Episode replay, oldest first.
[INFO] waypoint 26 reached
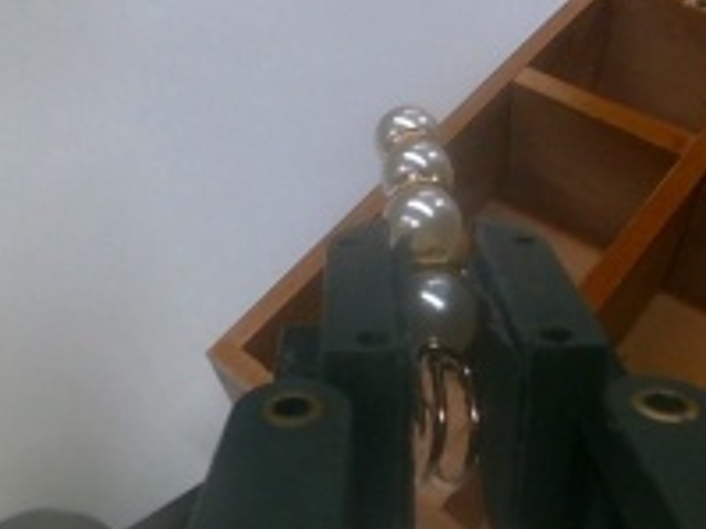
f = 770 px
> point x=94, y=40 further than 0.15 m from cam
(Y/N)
Y
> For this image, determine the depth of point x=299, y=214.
0.280 m.
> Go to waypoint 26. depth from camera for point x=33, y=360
About 0.259 m from the camera.
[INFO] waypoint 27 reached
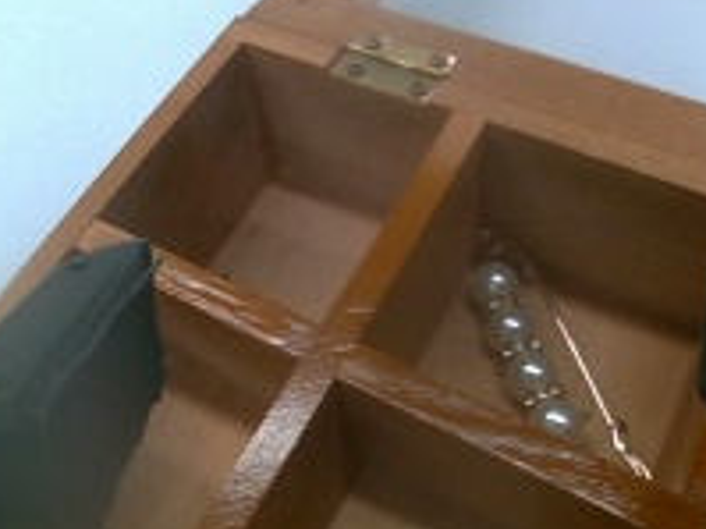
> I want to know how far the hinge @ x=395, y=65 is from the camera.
Its depth is about 0.171 m.
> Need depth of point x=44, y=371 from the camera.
I'd say 0.068 m.
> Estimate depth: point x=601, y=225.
The depth is 0.165 m.
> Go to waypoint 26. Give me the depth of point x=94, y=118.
The depth is 0.325 m.
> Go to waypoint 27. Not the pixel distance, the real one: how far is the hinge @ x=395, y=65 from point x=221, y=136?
Around 0.047 m, point to point.
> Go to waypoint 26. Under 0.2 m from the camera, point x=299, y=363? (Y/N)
Y
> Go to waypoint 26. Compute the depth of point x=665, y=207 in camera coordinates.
I'd say 0.197 m.
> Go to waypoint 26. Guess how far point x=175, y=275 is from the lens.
Around 0.271 m.
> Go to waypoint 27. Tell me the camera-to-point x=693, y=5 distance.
Somewhere near 0.230 m.
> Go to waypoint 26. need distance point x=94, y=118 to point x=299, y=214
Estimated: 0.110 m.
